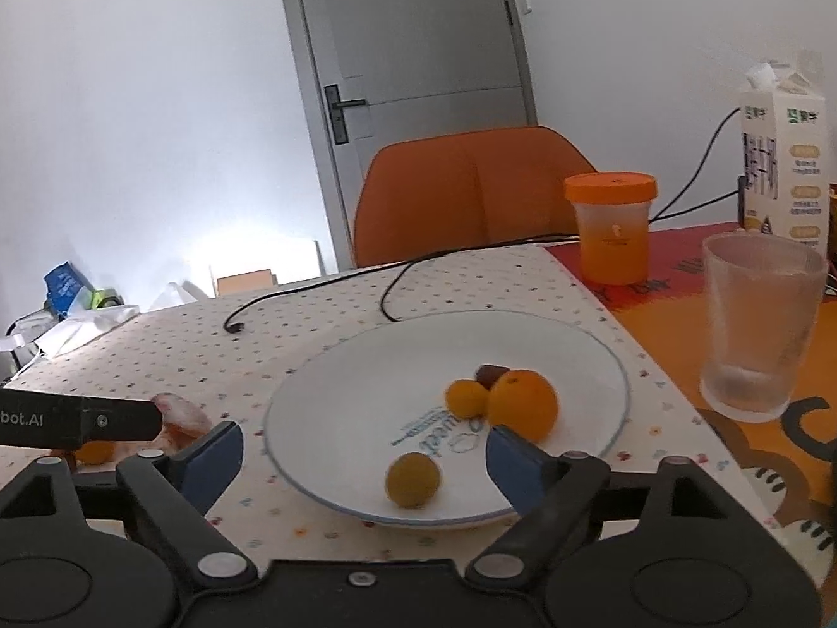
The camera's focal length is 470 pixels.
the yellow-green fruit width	2.8 centimetres
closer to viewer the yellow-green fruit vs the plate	the yellow-green fruit
